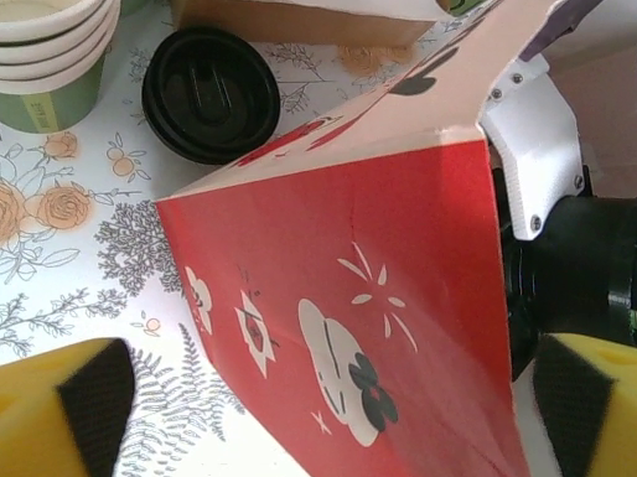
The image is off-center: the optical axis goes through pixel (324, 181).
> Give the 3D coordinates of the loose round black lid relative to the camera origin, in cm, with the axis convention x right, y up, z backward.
(-7.6, 5.8, -32.5)
